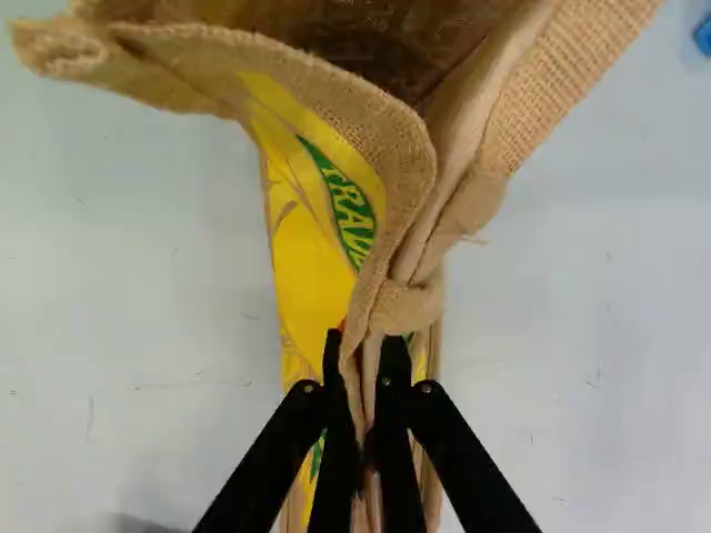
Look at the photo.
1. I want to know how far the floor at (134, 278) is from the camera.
approx. 37.4 centimeters
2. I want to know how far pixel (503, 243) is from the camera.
approx. 39.0 centimeters
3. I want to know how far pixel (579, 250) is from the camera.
approx. 39.7 centimeters
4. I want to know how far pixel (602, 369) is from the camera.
approx. 43.6 centimeters
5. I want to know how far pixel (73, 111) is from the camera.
approx. 33.3 centimeters
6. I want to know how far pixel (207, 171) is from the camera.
approx. 35.4 centimeters
